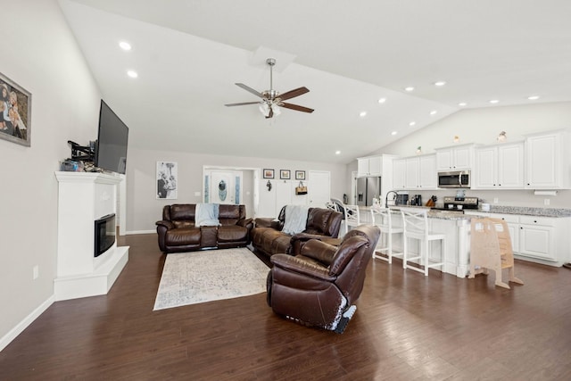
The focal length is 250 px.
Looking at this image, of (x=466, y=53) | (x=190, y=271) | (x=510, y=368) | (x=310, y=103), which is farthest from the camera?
(x=310, y=103)

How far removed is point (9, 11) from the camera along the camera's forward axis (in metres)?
2.00

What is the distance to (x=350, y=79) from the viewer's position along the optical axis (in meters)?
4.69

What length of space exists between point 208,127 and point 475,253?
5.88 m

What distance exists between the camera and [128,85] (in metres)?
4.36

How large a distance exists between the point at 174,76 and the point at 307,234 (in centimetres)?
348

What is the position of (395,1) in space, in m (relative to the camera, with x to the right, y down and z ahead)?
(0.96, -1.65, 2.14)

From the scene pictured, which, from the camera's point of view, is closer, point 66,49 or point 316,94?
point 66,49

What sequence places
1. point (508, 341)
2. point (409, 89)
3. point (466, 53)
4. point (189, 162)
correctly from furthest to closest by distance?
1. point (189, 162)
2. point (409, 89)
3. point (466, 53)
4. point (508, 341)

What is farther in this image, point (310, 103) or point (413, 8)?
point (310, 103)

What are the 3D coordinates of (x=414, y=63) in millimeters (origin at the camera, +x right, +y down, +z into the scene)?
(1747, -1717, 3336)

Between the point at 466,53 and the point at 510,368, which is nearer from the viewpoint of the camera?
the point at 510,368

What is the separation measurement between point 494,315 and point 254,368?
2440 mm

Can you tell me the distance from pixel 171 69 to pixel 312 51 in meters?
2.31

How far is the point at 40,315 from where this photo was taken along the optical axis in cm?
240

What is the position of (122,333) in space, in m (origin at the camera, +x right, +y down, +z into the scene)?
(-1.40, 1.22, 2.11)

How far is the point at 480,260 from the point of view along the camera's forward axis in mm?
3500

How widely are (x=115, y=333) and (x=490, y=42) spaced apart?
15.3 feet

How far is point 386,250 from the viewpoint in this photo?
4.73m

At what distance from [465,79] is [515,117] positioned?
2601 mm

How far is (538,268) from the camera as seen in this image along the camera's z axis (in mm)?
4156

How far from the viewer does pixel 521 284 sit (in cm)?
335

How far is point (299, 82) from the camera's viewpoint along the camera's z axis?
4.53m
